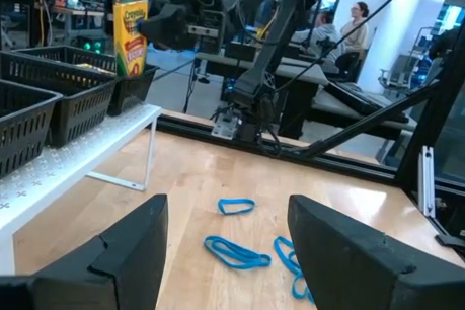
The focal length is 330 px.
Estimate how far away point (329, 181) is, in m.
0.68
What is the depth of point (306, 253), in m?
0.09
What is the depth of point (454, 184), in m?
0.74
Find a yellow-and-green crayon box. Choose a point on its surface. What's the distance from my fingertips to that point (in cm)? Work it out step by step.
Where the fingertips would meet: at (229, 205), depth: about 11.0 cm
Yellow-and-green crayon box: at (130, 12), depth: about 37.9 cm
Ahead = object depth - fingertip depth = 37.9 - 11.0 = 26.9 cm
Right of the fingertips: about -9.0 cm
Down from the fingertips: about -17.6 cm
Total distance = sqrt(ahead^2 + right^2 + down^2) = sqrt(26.9^2 + (-9.0)^2 + (-17.6)^2) = 33.4 cm
